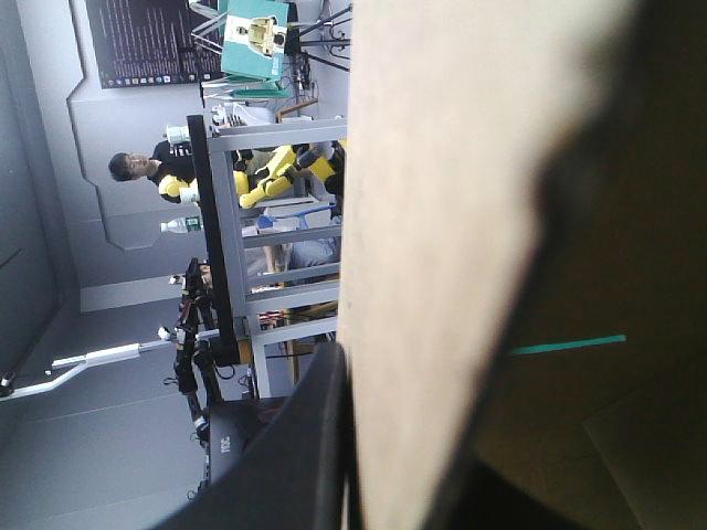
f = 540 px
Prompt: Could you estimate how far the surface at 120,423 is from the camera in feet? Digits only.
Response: 11.9

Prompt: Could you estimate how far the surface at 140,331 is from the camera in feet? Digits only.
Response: 15.8

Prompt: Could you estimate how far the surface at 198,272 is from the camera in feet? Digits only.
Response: 8.1

